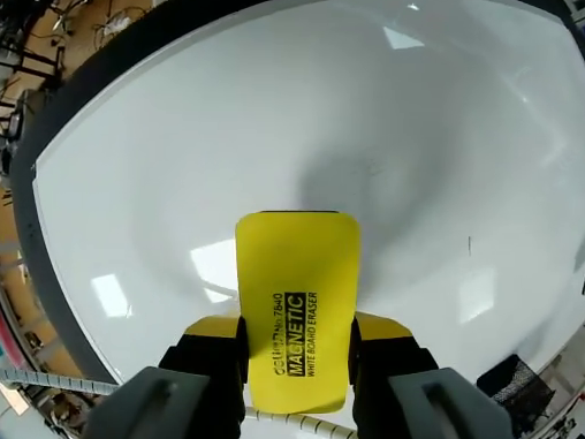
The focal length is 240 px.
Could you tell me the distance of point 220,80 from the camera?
0.153 m

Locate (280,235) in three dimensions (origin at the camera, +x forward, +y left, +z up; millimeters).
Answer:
(87, 4, -6)

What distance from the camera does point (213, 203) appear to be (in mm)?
168

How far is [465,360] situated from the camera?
178 millimetres

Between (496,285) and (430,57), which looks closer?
(430,57)

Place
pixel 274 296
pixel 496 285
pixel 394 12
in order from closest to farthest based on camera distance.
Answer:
pixel 274 296 < pixel 394 12 < pixel 496 285

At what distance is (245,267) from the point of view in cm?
8.8

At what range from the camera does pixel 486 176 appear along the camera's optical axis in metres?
0.149

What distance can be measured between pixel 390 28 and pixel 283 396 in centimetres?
25.0

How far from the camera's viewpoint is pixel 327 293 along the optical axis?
0.087m

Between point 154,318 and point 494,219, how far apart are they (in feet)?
1.044

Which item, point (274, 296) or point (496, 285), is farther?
point (496, 285)

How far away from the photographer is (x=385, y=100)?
0.148m

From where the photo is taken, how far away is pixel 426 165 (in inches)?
6.01

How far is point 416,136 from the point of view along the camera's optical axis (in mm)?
150

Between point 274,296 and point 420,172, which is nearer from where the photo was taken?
point 274,296

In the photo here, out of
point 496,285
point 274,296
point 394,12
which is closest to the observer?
point 274,296

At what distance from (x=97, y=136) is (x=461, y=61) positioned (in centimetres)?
33.5

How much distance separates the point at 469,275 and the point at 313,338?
0.161m

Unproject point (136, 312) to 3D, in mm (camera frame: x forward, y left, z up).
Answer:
(191, 154, -94)

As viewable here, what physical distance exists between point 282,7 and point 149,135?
0.492 feet

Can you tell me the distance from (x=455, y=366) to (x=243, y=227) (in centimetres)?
26.4

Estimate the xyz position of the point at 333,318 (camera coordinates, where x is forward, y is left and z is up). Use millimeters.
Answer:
(87, -15, -38)
